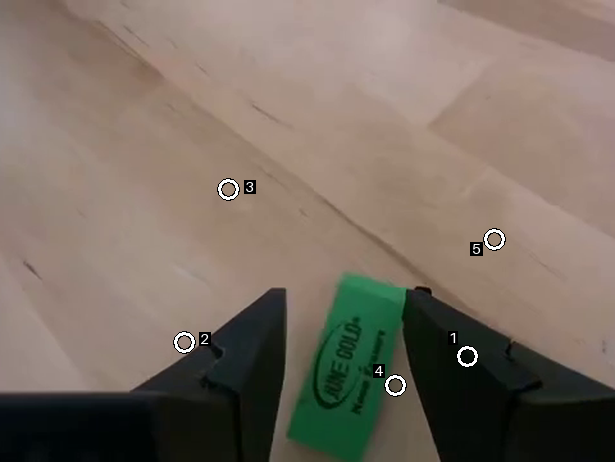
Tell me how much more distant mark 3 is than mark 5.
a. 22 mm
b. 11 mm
a
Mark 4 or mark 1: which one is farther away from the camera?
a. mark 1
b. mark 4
b
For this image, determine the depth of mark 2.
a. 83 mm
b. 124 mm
b
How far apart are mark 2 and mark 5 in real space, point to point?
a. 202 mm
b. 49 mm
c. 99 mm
c
